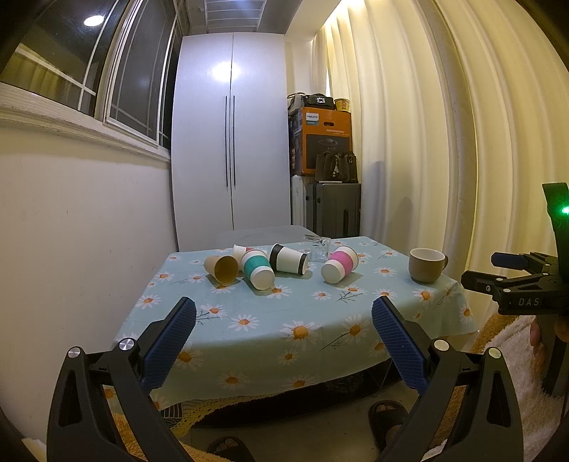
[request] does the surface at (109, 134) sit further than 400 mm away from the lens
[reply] Yes.
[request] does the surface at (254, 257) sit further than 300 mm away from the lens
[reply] Yes.
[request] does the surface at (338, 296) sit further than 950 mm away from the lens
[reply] No.
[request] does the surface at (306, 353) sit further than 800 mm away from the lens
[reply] No.
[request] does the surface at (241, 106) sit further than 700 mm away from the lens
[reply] Yes.
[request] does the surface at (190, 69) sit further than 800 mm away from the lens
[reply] Yes.
